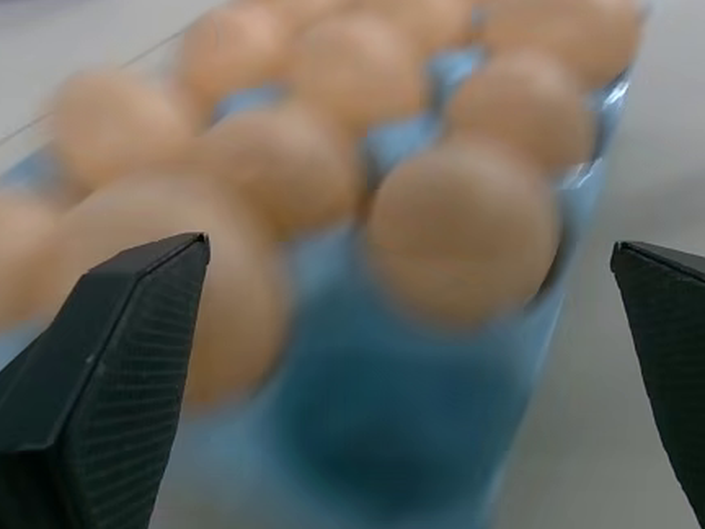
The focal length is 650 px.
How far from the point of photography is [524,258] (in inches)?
4.65

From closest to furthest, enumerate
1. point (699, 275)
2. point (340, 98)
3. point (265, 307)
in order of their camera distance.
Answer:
point (699, 275)
point (265, 307)
point (340, 98)

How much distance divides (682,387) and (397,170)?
6.9 centimetres

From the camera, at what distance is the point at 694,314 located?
0.256 feet

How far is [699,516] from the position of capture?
77mm

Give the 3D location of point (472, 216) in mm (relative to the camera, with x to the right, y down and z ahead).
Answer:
(21, -9, 115)

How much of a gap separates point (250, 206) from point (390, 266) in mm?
31

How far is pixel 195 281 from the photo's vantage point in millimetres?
97

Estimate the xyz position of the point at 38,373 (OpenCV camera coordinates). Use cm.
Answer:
(-3.1, 1.1, 6.4)

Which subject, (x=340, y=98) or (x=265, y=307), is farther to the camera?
(x=340, y=98)

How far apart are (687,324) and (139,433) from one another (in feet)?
0.220

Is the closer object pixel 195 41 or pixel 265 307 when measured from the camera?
pixel 265 307

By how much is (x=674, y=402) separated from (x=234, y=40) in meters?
0.161

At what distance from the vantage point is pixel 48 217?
143 mm

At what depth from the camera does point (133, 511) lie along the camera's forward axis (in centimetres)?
7.3

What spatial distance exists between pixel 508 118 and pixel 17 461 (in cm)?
12.6

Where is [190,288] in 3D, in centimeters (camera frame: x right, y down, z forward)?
(-2.3, 0.3, 9.4)

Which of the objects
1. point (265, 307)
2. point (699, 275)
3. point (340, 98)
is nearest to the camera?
point (699, 275)

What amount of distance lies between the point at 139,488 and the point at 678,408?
0.215 ft

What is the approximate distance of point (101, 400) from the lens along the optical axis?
0.066 metres

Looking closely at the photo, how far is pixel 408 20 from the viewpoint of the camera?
0.653 ft

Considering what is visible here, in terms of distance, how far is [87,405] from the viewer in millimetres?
63
